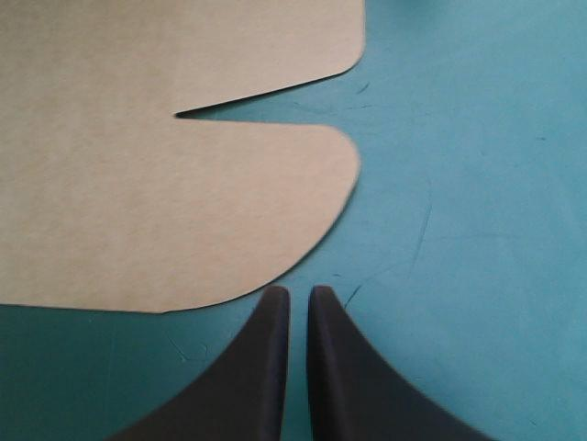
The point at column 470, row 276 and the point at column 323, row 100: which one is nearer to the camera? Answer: point at column 470, row 276
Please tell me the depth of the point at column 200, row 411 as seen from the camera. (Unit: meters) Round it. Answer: 0.07
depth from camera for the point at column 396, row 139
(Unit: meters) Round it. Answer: 0.21
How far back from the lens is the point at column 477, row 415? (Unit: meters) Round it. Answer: 0.17
